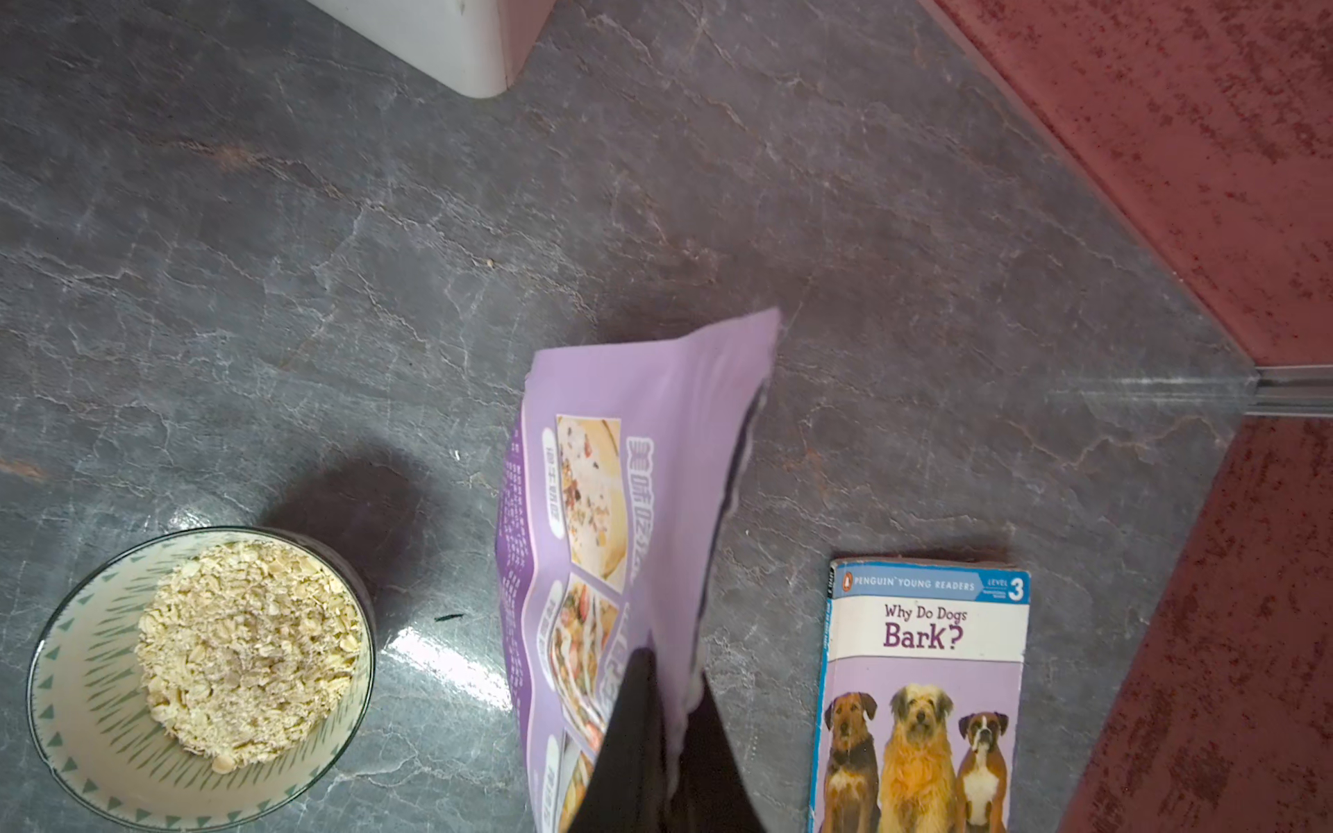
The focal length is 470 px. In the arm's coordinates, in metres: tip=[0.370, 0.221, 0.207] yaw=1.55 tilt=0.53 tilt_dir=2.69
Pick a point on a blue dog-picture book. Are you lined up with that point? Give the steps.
Blue dog-picture book: pixel (924, 693)
Spot straight below the gripper: (584, 503)
Offset right in the picture ≈ 0.240 m
Offset up in the picture ≈ -0.135 m
Picture right, in the arm's axes = (cos(yaw), sin(yaw)) = (cos(1.55), sin(1.55)) = (0.021, 1.000)
Picture up, in the arm's axes = (-sin(yaw), cos(yaw)) = (-1.000, 0.021)
Move = offset right × picture right + offset up × picture up = 0.240 × (0.021, 1.000) + (-0.135) × (-1.000, 0.021) = (0.140, 0.237) m
Goal = tip + move = (0.370, 0.221) + (0.140, 0.237) = (0.510, 0.458) m
Length of the move = √(0.140² + 0.237²) = 0.275 m
Lined up (within 0.02 m)? 0.275 ≥ 0.02, so no
